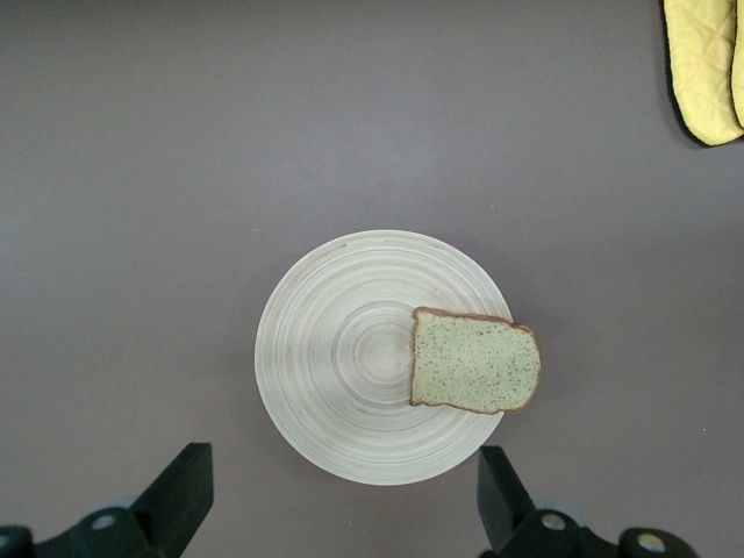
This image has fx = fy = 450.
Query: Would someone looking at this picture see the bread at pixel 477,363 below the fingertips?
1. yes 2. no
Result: 2.
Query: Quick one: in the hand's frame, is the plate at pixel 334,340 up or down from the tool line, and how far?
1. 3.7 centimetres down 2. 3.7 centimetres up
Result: 1.
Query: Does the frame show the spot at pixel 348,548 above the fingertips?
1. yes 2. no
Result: 2.
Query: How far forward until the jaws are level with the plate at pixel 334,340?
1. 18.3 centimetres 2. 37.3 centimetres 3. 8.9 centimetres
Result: 2.
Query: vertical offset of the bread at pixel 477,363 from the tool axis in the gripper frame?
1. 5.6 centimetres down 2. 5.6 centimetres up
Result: 1.
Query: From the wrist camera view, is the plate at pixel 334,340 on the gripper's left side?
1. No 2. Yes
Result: 2.
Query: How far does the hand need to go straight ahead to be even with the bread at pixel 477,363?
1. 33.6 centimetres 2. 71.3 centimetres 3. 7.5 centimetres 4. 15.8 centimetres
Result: 1.
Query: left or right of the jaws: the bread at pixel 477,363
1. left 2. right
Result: 2.
